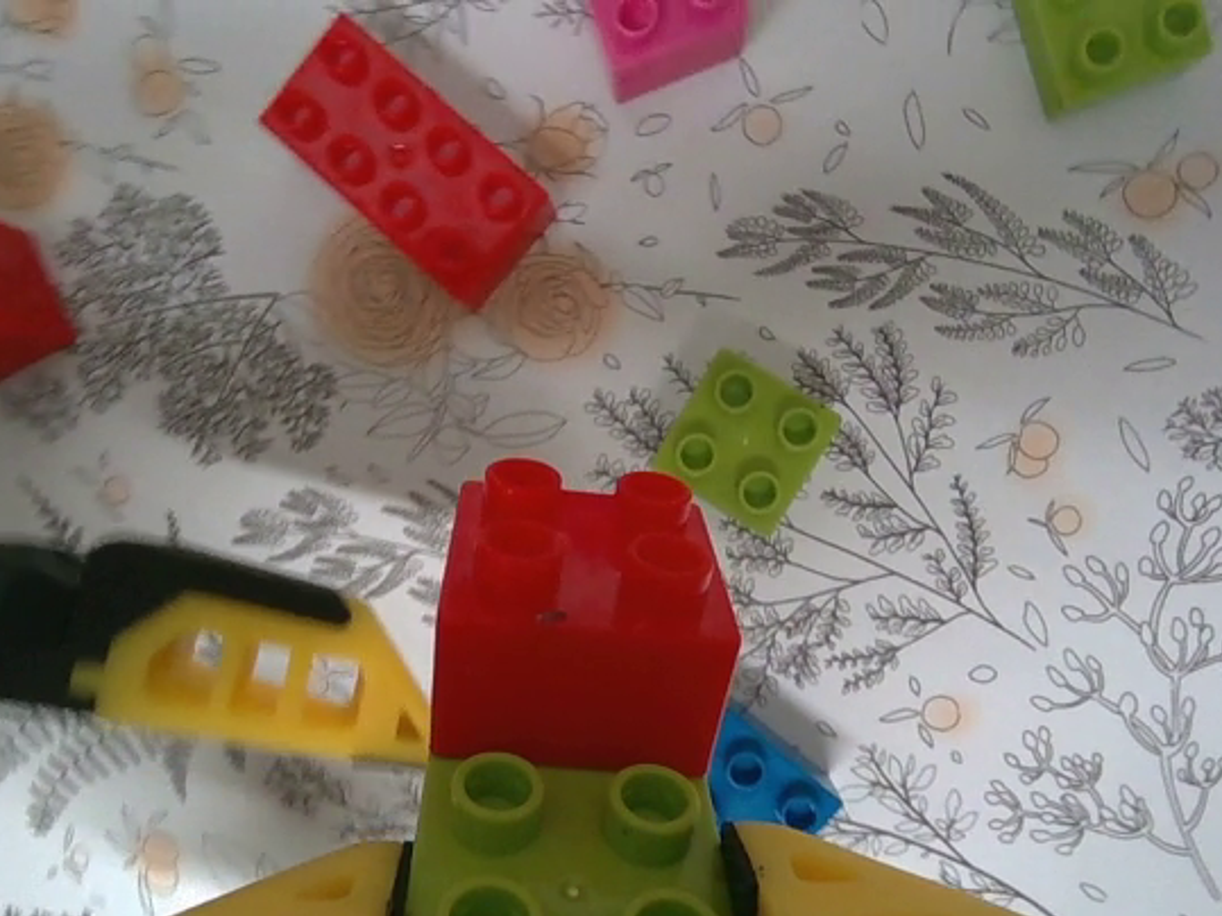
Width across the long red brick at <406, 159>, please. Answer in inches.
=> 1.2 inches
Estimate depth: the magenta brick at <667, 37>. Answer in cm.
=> 19.1 centimeters
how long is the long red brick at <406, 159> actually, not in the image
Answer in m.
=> 0.066 meters
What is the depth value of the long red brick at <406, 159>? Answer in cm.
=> 19.9 centimeters
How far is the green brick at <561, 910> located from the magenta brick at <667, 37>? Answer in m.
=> 0.183 meters
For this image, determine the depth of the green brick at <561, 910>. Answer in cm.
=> 8.1 centimeters
